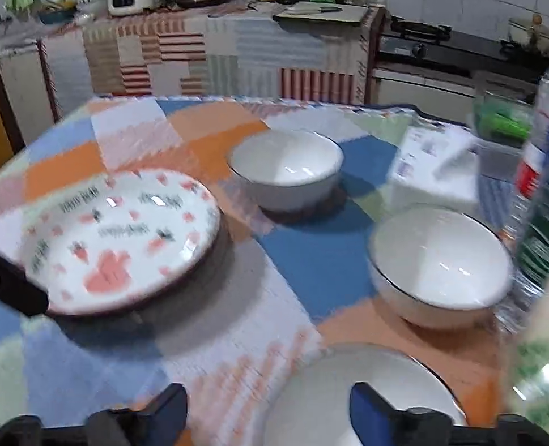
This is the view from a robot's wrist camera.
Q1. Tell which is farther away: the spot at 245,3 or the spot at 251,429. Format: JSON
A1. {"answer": "spot at 245,3"}

